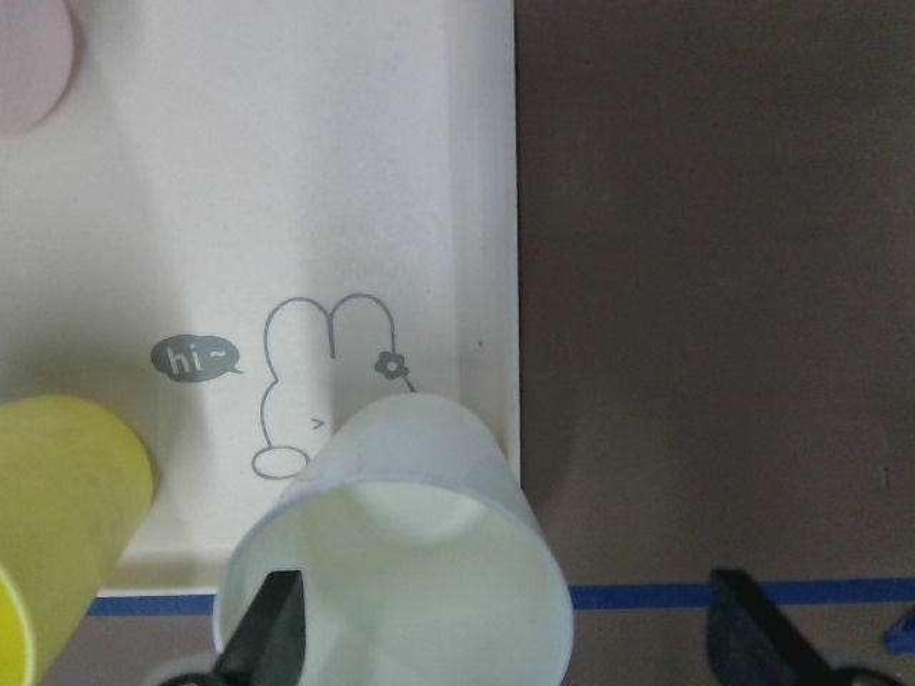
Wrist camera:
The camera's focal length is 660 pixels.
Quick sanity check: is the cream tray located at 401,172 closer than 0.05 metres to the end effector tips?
nope
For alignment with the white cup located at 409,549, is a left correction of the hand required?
yep
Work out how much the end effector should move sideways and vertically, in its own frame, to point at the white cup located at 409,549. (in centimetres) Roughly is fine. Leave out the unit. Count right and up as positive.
-3, -2
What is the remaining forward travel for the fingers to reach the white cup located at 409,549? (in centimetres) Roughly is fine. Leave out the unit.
7
